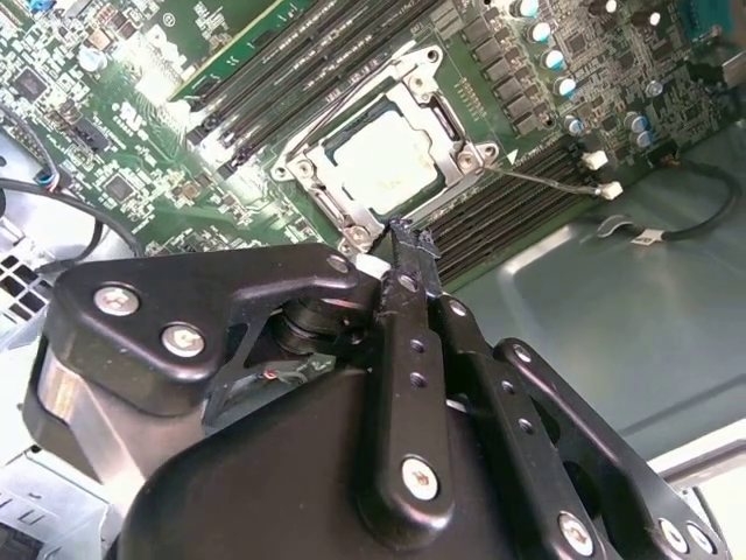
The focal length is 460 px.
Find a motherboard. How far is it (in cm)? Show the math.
Position in the image: (218, 123)
Edges: (44, 140), (701, 140)
Size in the image = 701 - 44 = 657 px
Real size ≈ 33.7 cm
Depth = focal length · real size / size in the image = 460 · 33.7 / 657 = 23.6 cm
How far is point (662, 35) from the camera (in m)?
0.215
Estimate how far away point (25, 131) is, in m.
0.226
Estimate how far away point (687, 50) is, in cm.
21.9
